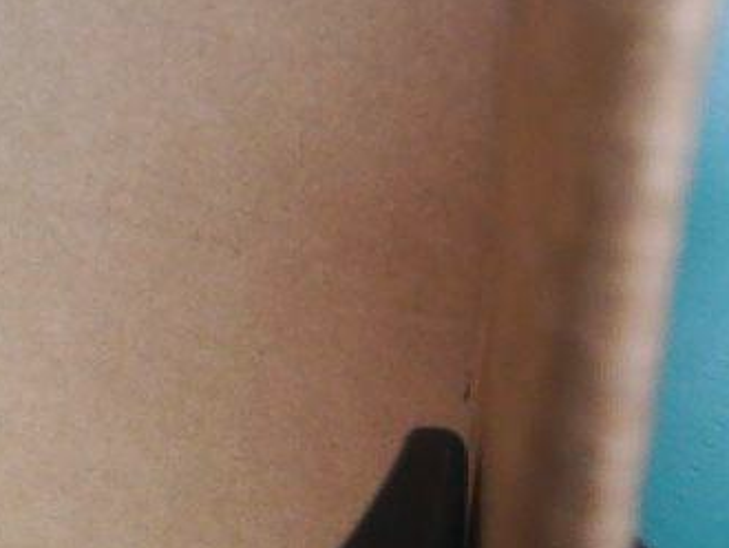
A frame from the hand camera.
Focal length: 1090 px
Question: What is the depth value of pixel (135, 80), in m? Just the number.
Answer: 0.178

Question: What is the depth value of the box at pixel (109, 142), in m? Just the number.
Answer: 0.182

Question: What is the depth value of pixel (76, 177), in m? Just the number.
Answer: 0.184

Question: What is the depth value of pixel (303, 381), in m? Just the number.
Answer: 0.188

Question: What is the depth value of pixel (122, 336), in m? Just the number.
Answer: 0.191

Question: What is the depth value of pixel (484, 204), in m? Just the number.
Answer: 0.175

